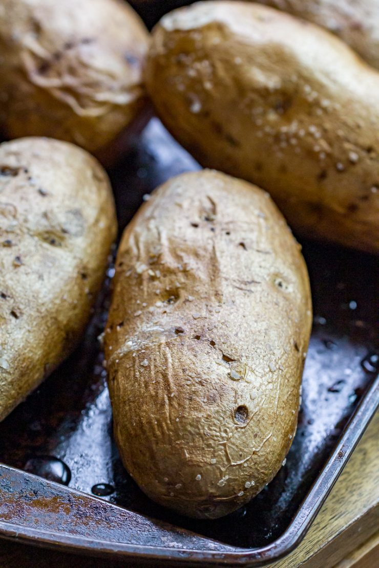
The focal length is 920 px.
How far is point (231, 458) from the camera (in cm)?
26.0
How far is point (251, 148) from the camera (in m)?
0.34
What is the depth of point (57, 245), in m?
0.30
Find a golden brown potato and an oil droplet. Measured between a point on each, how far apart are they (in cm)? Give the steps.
Golden brown potato: at (207, 344), depth ≈ 27.3 cm
Oil droplet: at (48, 468), depth ≈ 28.4 cm
Difference across the image ≈ 6.3 cm
Depth difference = 28.4 - 27.3 = 1.1 cm
Total distance = √(difference across the image² + depth difference²) = √(6.3² + 1.1²) = 6.4 cm
